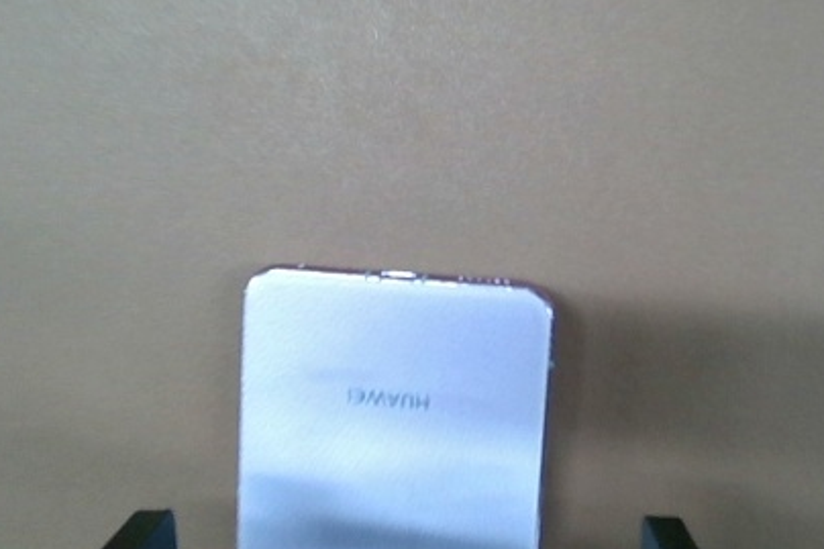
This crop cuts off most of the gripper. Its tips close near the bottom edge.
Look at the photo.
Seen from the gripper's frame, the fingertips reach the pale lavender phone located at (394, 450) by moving 0.3 inches to the left, 0.3 inches up and 1.0 inches forward.
